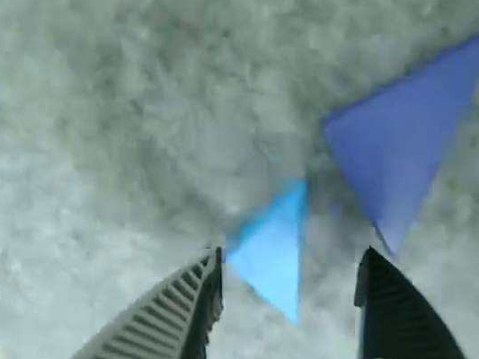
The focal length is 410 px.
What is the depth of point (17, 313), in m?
0.130
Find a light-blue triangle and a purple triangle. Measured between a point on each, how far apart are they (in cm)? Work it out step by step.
Light-blue triangle: at (270, 253), depth ≈ 12.7 cm
Purple triangle: at (403, 147), depth ≈ 11.6 cm
Offset across the image ≈ 4.9 cm
Depth offset = 12.7 − 11.6 = 1.1 cm
Distance = √(offset across the image² + depth offset²) = √(4.9² + 1.1²) = 5.0 cm
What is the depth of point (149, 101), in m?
0.107
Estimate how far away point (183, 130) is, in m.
0.111
